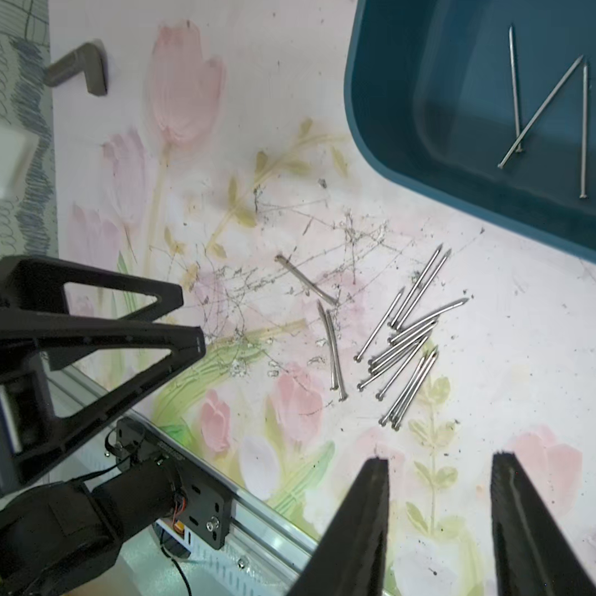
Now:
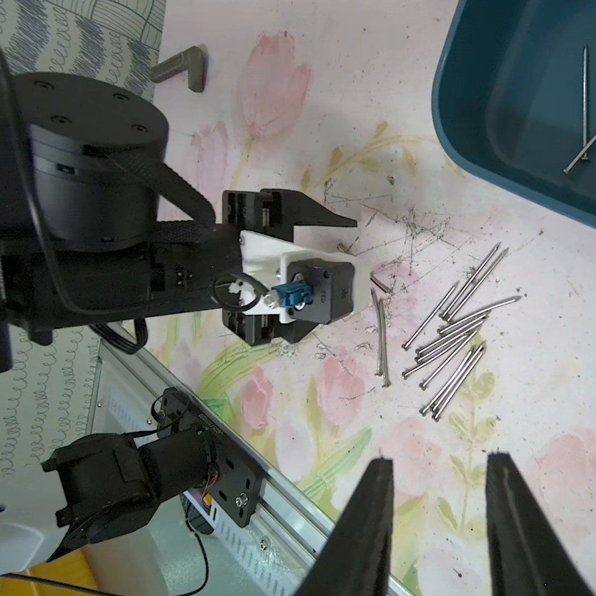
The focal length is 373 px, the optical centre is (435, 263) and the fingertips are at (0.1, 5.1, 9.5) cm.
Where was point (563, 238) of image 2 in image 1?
[504, 235]
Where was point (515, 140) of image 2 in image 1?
[447, 136]
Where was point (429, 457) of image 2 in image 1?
[393, 465]
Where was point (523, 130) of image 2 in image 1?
[454, 124]
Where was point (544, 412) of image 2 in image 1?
[500, 412]
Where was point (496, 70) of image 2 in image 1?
[419, 57]
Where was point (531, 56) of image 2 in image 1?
[455, 39]
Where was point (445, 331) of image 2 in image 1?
[396, 340]
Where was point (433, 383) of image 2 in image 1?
[389, 393]
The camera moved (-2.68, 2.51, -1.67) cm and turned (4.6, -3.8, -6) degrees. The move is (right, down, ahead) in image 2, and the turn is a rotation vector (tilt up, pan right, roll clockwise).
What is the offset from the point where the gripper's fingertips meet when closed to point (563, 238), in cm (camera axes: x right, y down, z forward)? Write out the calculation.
Match in image 1: (504, 235)
Lens distortion: small
With the camera's turn undone = (504, 235) rotated by (-4.6, 3.8, 6) degrees = (531, 274)
Shift in y = 274 - 238 = 36 px
Pixels from centre = 274 - 263 = 11 px
Depth = (focal length * move down - pixels from centre * move ahead) / shift = (373 * 2.51 - 11 * (-1.67)) / 36 = (936.23 - (-18.37)) / 36 = 954.6 / 36 = 26.5 cm
Right of the camera = (x - centre x) * depth / focal length = (563 - 435) * 26.5 / 373 = 9.1 cm
Down from the camera = (y - centre y) * depth / focal length = (238 - 263) * 26.5 / 373 = -1.8 cm
From the fingertips = (right, down, depth) - fingertips = (9.1, -1.8, 26.5) - (0.1, 5.1, 9.5) = (9.0, -6.9, 17.0) cm
Between the fingers? no
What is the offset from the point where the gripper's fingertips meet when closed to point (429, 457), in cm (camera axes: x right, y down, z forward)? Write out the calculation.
Match in image 1: (393, 465)
Lens distortion: small
With the camera's turn undone = (393, 465) rotated by (-4.6, 3.8, 6) degrees = (393, 499)
Shift in y = 499 - 457 = 42 px
Pixels from centre = 499 - 263 = 236 px
Depth = (focal length * move down - pixels from centre * move ahead) / shift = (373 * 2.51 - 236 * (-1.67)) / 42 = (936.23 - (-394.12)) / 42 = 1330.35 / 42 = 31.7 cm
Right of the camera ≈ -0.5 cm
Down from the camera ≈ 15.3 cm
From the fingertips = (right, down, depth) - fingertips = (-0.5, 15.3, 31.7) - (0.1, 5.1, 9.5) = (-0.6, 10.2, 22.2) cm
Between the fingers? no
